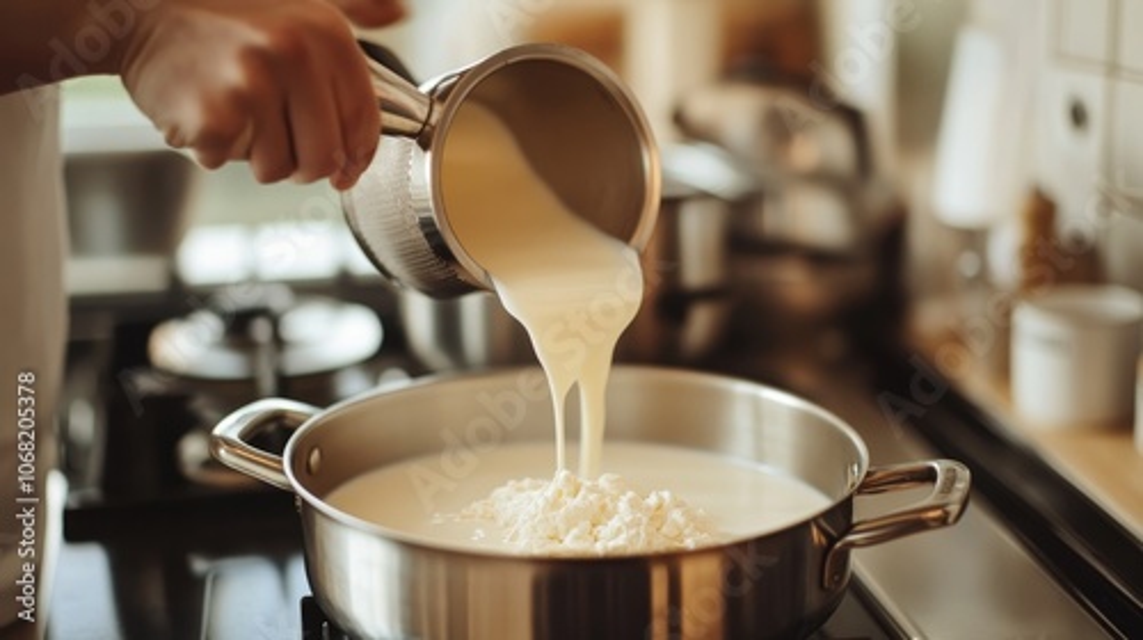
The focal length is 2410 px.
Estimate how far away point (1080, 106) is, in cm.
123.9
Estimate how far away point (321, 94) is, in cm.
89.3
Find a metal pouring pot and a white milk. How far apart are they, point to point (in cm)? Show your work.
Metal pouring pot: pixel (547, 133), depth ≈ 106.1 cm
White milk: pixel (632, 460), depth ≈ 111.7 cm
Gap across the image ≈ 15.2 cm
Depth gap = 111.7 − 106.1 = 5.6 cm
Straight-line distance = √(gap across the image² + depth gap²) = √(15.2² + 5.6²) = 16.2 cm
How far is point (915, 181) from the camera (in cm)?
139.6
